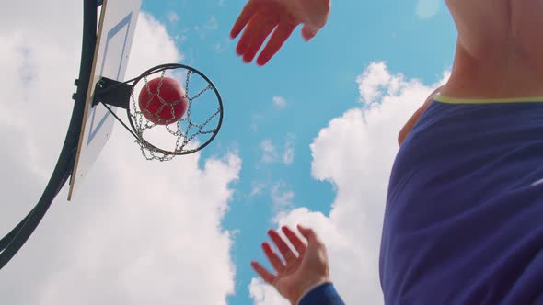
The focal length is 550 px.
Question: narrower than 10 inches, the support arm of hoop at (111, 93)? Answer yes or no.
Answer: yes

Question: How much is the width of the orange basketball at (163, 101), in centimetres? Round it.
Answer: Maybe 24 centimetres.

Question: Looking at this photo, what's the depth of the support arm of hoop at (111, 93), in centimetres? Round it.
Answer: I'd estimate 268 centimetres.

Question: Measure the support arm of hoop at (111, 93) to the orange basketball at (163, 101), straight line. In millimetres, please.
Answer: Around 249 millimetres, point to point.

